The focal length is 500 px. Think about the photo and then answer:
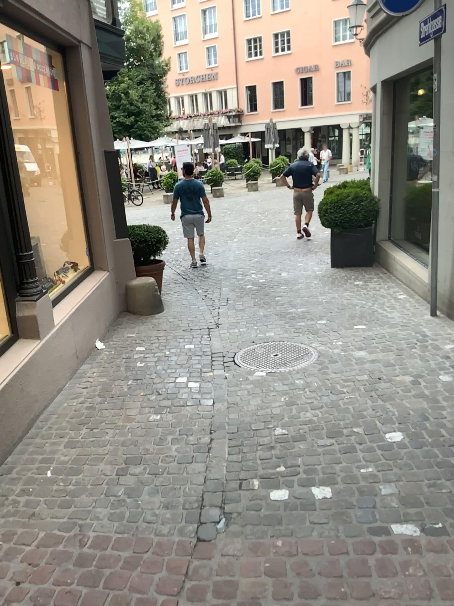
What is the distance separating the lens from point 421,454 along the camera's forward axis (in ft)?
8.93

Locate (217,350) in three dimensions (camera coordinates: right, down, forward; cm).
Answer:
(-8, 50, 464)

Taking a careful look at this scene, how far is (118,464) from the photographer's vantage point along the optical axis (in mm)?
2881

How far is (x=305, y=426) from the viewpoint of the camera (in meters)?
3.16

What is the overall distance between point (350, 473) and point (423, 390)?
1.11 m

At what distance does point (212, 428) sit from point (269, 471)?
601 millimetres

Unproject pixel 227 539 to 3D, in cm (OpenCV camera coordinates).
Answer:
(0, 109, 224)

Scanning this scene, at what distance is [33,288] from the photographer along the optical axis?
3729 millimetres

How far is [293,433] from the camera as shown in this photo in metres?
3.09

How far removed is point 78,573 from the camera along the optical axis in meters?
2.07

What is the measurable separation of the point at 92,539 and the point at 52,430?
113 centimetres

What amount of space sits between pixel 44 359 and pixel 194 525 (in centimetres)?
173

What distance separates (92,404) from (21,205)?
1.51m

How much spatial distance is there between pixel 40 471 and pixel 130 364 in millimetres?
1608

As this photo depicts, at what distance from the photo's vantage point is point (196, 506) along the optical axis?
2484 millimetres

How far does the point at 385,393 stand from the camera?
11.4 ft

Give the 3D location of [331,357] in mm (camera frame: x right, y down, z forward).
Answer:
(893, 519, 4266)

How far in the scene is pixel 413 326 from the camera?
4785 mm
